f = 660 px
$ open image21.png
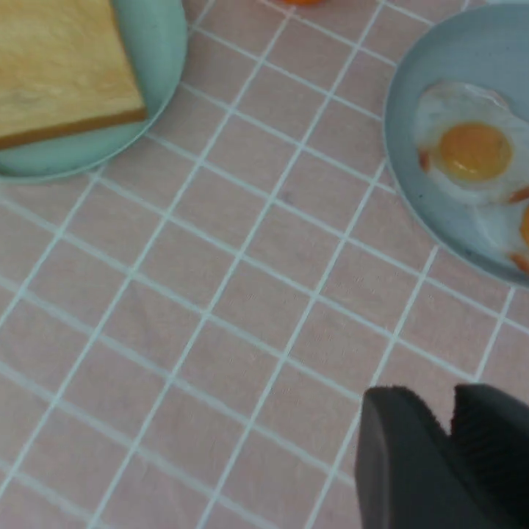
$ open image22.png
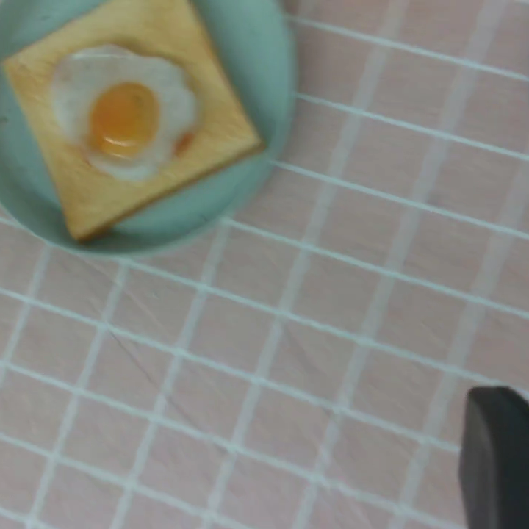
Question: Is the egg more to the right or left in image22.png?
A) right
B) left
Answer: B)

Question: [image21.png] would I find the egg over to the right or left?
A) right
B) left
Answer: A)

